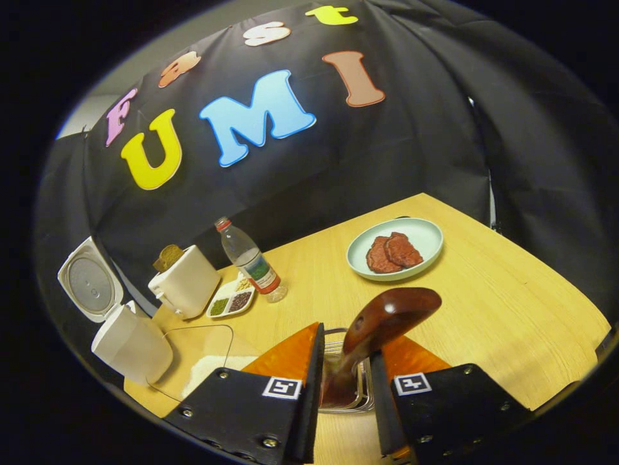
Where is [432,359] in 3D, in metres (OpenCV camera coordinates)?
(0.062, 0.077, 0.075)

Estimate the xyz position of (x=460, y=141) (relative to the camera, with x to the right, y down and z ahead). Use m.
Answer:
(0.500, -0.363, 0.504)

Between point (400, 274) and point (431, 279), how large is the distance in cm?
5.6

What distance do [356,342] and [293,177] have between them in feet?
2.09

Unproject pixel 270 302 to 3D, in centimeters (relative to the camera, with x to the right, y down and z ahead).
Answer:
(-9.1, 17.4, 43.3)

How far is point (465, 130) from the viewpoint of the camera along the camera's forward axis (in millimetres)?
468

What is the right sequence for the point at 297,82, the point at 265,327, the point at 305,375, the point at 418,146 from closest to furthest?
1. the point at 305,375
2. the point at 265,327
3. the point at 297,82
4. the point at 418,146

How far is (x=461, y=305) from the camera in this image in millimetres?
213

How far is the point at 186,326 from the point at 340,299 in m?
0.48

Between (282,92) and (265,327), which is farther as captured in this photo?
(282,92)

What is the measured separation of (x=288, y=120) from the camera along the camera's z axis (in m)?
0.58

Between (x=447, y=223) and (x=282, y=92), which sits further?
(x=282, y=92)

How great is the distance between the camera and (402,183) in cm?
67.2

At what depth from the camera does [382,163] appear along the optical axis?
64.4 centimetres

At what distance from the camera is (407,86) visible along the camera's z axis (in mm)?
490

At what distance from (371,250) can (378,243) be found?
1.06 inches

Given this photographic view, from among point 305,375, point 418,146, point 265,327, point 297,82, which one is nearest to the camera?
point 305,375

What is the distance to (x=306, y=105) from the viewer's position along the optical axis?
55.9 cm

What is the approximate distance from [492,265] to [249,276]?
452mm

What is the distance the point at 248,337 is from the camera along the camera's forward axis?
352mm

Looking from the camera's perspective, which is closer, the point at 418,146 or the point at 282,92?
the point at 282,92

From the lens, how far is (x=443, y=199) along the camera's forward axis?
652mm

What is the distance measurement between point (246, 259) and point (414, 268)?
0.31m
